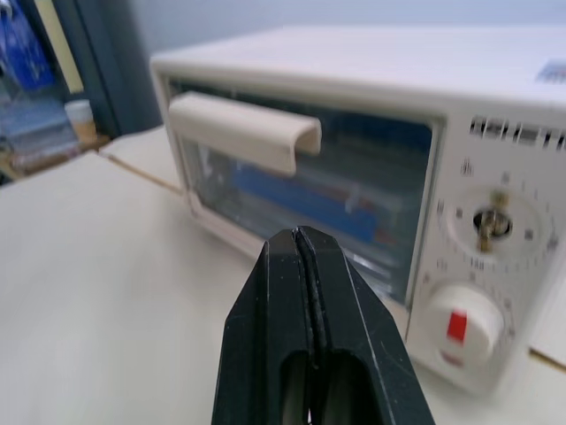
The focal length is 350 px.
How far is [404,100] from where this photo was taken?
16.1cm

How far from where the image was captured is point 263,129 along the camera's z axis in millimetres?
203

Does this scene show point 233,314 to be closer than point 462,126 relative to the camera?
Yes

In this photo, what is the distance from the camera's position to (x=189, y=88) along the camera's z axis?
314 mm

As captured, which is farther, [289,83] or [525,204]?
[289,83]

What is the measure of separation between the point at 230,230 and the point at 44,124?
890 mm

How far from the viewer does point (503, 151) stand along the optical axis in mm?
138

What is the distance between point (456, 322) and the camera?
0.179 metres

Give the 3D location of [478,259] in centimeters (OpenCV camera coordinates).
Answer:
(9.6, 2.3, 16.6)

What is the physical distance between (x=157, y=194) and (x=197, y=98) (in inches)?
9.53

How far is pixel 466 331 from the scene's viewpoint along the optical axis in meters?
0.178

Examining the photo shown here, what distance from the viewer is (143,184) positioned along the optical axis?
0.515 metres

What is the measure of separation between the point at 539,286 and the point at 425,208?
59mm

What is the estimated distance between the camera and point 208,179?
1.193 ft

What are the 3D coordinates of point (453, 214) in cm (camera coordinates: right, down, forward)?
(8.4, 0.2, 16.6)

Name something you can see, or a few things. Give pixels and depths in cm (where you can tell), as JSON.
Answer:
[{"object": "red-buttoned knob", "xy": [454, 328], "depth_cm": 18.3}, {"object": "food container", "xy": [302, 199]}]

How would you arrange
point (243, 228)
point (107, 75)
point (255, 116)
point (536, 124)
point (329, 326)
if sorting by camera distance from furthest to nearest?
point (107, 75) > point (243, 228) > point (255, 116) > point (536, 124) > point (329, 326)
